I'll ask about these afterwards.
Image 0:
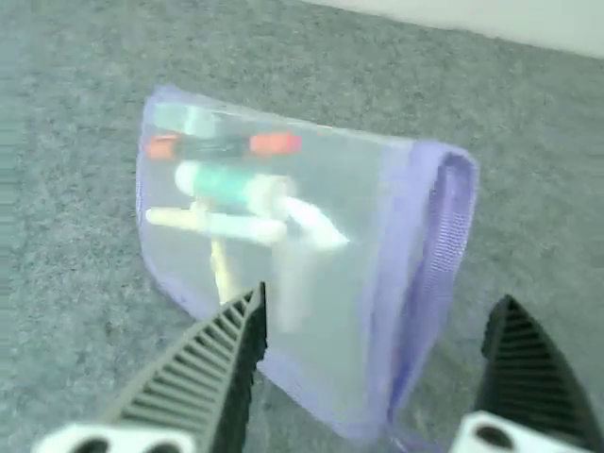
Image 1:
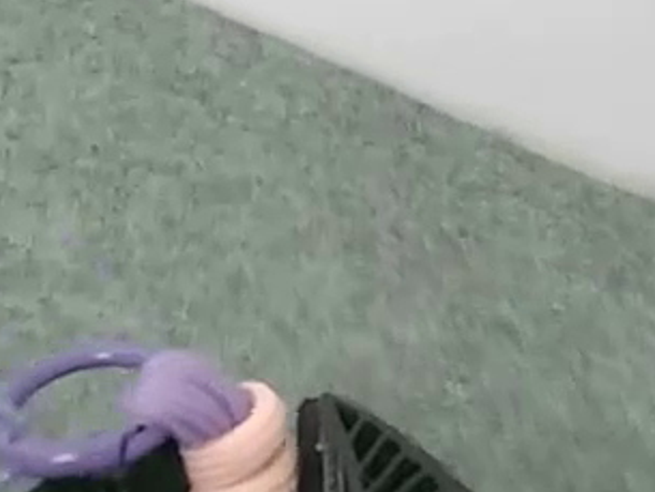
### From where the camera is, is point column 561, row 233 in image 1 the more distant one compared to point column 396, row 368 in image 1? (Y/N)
Y

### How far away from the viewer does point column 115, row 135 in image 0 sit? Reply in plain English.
Maybe 322 millimetres.

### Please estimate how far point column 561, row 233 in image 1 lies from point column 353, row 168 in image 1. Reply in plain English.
Roughly 92 millimetres in a straight line.

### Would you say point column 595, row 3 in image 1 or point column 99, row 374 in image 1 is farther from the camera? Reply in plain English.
Point column 595, row 3 in image 1 is further away.

